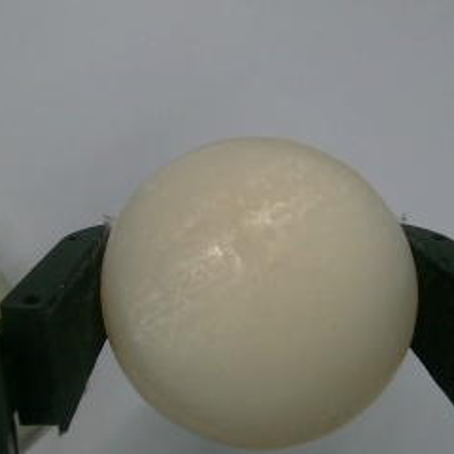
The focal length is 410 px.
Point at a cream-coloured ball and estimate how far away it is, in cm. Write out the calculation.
Pixel: (260, 280)
Edge pixels: (103, 293), (415, 293)
Size in pixels = 415 - 103 = 312 px
Actual size: about 6.0 cm
Distance from the camera = focal length * actual size / size in pixels = 410 * 6.0 / 312 = 7.9 cm
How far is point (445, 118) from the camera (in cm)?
24.4
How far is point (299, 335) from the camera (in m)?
0.07
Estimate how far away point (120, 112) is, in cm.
25.4
